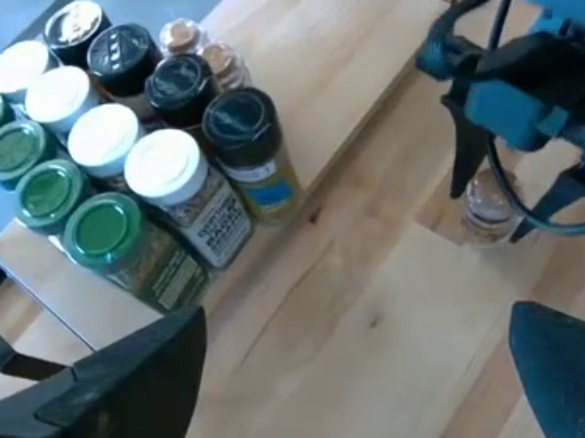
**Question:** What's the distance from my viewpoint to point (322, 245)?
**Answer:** 0.410 m

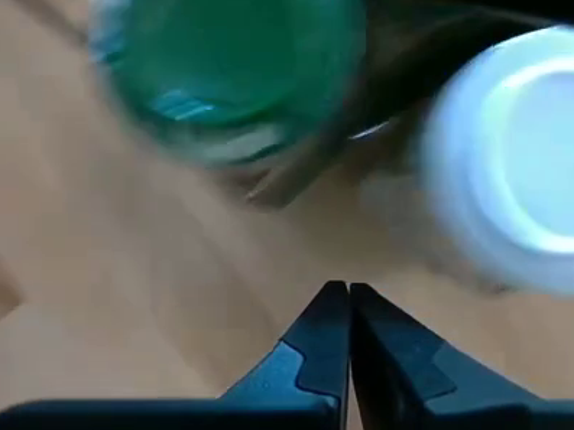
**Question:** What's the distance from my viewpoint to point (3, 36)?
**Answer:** 0.243 m

